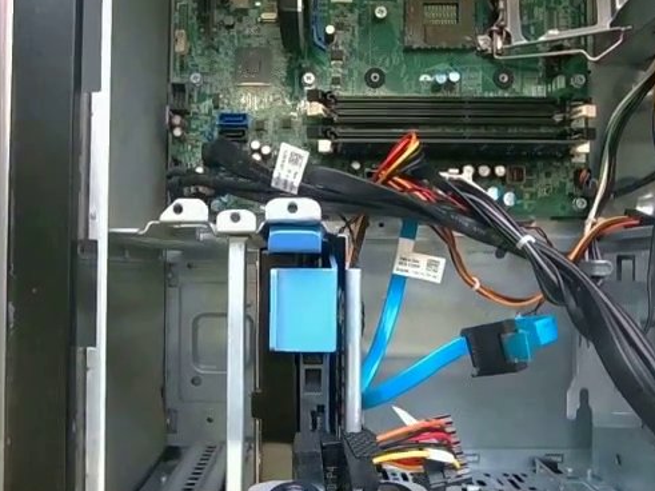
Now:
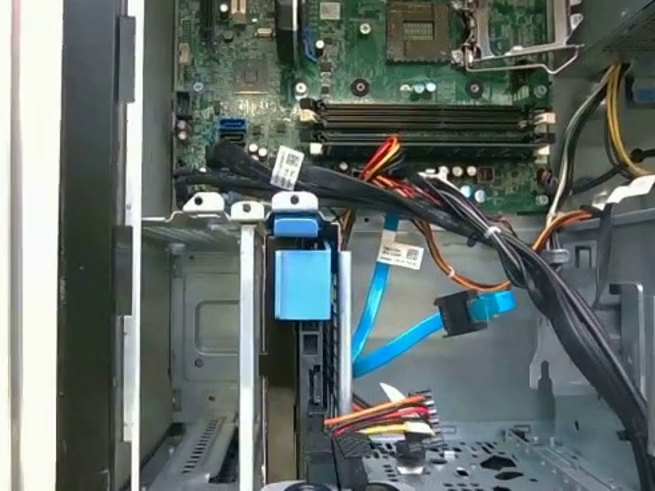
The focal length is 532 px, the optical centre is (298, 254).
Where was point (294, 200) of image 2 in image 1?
[292, 209]
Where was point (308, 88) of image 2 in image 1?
[317, 79]
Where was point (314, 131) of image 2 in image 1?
[323, 126]
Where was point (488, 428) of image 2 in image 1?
[516, 457]
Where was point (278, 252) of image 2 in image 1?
[273, 271]
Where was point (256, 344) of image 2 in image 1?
[248, 377]
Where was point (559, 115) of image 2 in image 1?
[600, 107]
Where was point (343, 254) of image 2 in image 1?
[352, 271]
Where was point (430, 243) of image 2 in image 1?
[452, 252]
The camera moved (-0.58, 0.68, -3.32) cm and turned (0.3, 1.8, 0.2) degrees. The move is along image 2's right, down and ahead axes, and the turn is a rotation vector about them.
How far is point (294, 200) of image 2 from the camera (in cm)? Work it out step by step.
In image 1: (292, 209)
Lens distortion: small
Without the rotation = (292, 209) rotated by (-0.3, -1.8, -0.2) degrees = (275, 212)
Shift in x = 275 - 294 = -19 px
Pixels from centre = 275 - 298 = -23 px
Depth = (focal length * move right - pixels from centre * move ahead) / shift = (532 * (-0.58) - (-23) * (-3.32)) / (-19) = (-308.56 - 76.36) / (-19) = -384.92 / (-19) = 20.3 cm
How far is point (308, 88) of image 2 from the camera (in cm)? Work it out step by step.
In image 1: (317, 79)
Lens distortion: small
Without the rotation = (317, 79) rotated by (-0.3, -1.8, -0.2) degrees = (300, 82)
Shift in x = 300 - 308 = -8 px, too small to triangulate
Depth by eye ≈ 34.4 cm
